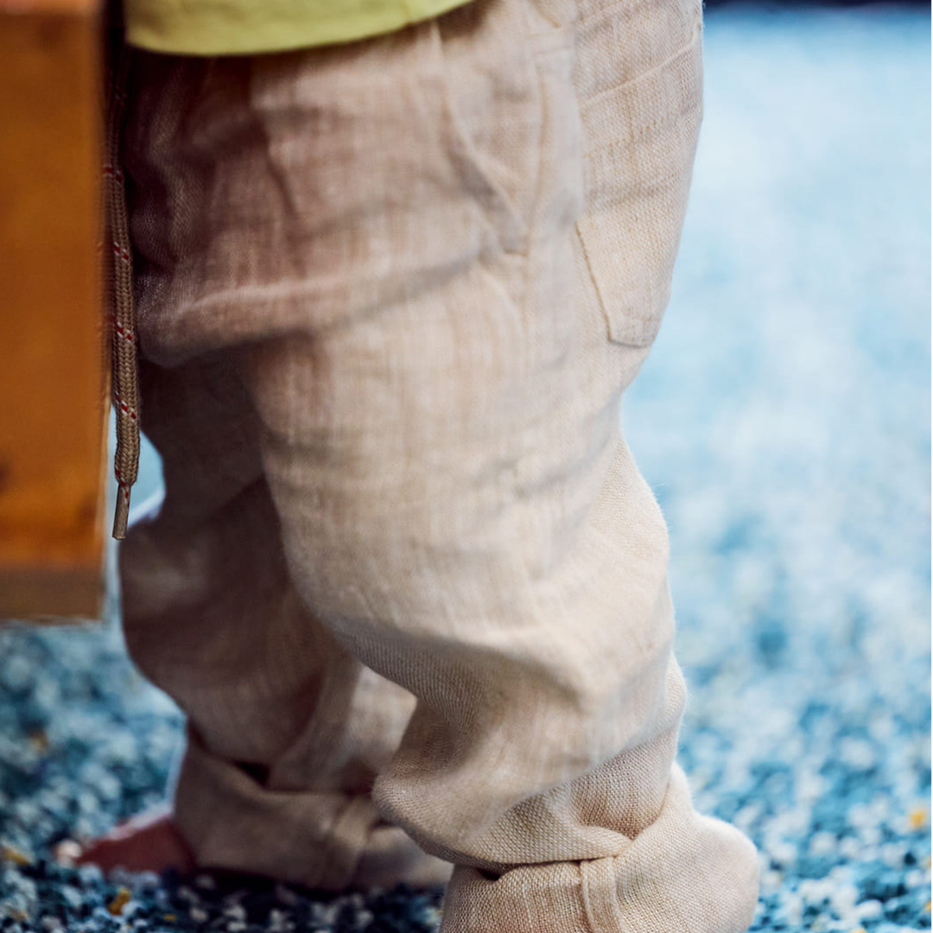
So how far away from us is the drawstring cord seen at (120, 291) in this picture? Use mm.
570 millimeters
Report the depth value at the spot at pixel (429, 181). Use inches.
20.6 inches
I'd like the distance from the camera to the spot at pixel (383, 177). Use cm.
52.0 centimeters
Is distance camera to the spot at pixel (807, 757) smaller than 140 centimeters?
Yes
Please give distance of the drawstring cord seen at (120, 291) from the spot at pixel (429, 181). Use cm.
10.7 centimeters
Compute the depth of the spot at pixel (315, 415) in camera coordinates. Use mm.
533 millimeters
